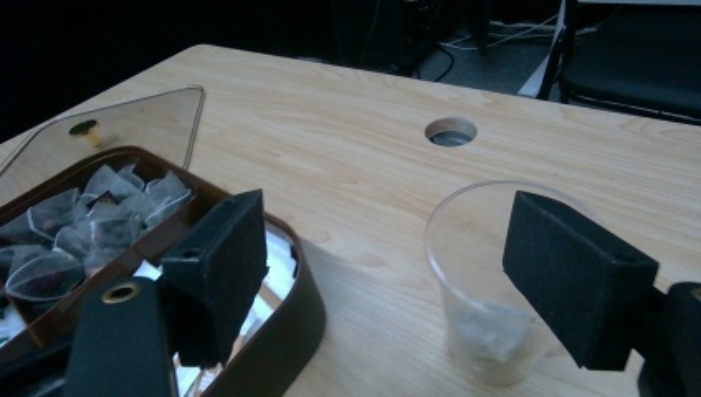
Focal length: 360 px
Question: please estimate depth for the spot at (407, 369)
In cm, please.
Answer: It's 20.2 cm away.

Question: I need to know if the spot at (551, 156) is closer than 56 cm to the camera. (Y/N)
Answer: Y.

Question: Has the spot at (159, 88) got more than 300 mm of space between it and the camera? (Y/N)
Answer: Y.

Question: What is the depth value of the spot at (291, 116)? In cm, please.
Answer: Roughly 42.6 cm from the viewpoint.

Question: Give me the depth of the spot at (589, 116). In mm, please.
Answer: Estimated at 338 mm.

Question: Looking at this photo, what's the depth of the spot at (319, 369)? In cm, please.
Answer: That's 21.0 cm.

